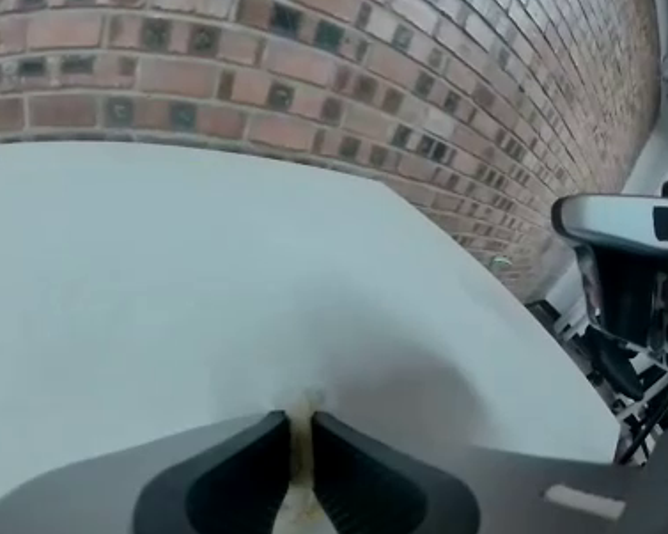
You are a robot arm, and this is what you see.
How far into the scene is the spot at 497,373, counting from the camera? 22.4 cm
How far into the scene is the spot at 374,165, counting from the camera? 58.9 cm
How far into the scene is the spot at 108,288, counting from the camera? 14.2 cm
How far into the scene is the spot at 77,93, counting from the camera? 24.6 cm
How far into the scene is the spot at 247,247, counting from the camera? 23.5 cm
